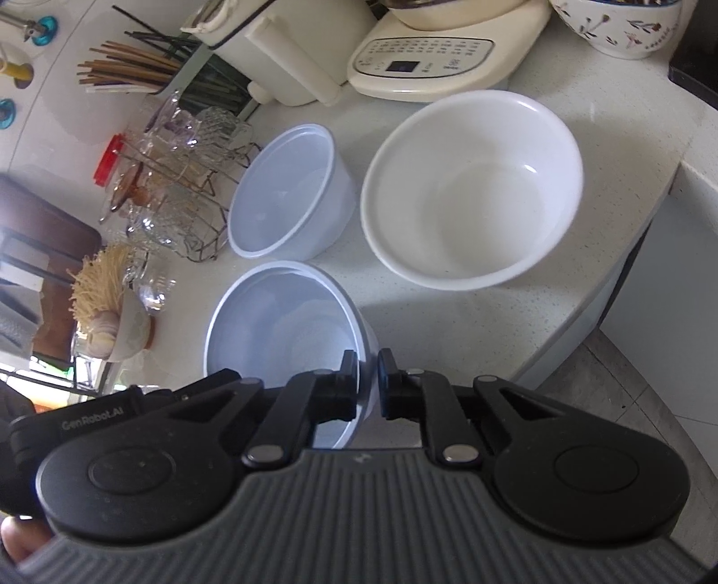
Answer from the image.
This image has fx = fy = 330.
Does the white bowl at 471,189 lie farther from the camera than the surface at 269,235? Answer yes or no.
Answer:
no
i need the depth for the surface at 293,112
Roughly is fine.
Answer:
The surface at 293,112 sits about 364 millimetres away.
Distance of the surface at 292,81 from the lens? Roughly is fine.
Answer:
Roughly 309 millimetres.
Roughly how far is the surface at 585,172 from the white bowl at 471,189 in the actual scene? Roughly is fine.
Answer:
~76 millimetres
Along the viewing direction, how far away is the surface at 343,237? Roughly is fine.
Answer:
251 millimetres or so.
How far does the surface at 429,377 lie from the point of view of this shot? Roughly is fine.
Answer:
Roughly 96 millimetres.
